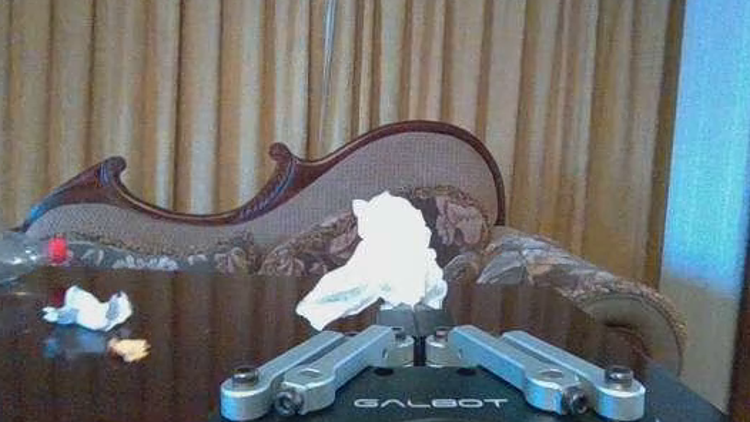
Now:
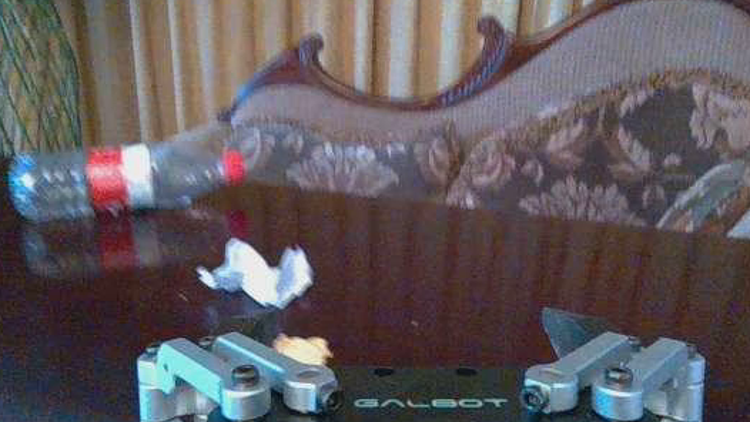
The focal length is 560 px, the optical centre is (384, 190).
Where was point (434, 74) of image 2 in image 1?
[233, 193]
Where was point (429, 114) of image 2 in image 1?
[229, 227]
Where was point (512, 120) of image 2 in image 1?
[301, 229]
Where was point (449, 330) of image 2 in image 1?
[231, 332]
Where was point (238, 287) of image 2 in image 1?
[74, 320]
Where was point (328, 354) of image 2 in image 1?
[147, 348]
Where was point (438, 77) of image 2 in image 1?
[237, 195]
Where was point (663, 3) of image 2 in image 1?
[413, 137]
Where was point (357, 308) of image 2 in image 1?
[166, 327]
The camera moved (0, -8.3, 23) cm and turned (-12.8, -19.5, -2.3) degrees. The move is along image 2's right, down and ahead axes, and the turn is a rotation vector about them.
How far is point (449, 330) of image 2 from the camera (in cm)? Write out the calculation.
Match in image 1: (231, 332)
Lens distortion: small
Without the rotation = (231, 332) rotated by (12.8, 19.5, 2.3) degrees = (425, 198)
Disparity in y = 198 - 330 = -132 px
Pixels from centre = 198 - 190 = 8 px
Depth = (focal length * move down - pixels from centre * move ahead) / disparity = (560 * (-8.3) - 8 * 23) / (-132) = (-4648 - 184) / (-132) = -4832 / (-132) = 36.6 cm
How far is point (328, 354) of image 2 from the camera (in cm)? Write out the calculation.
Match in image 1: (147, 348)
Lens distortion: small
Without the rotation = (147, 348) rotated by (12.8, 19.5, 2.3) degrees = (352, 206)
Disparity in y = 206 - 354 = -148 px
Pixels from centre = 206 - 190 = 16 px
Depth = (focal length * move down - pixels from centre * move ahead) / disparity = (560 * (-8.3) - 16 * 23) / (-148) = (-4648 - 368) / (-148) = -5016 / (-148) = 33.9 cm
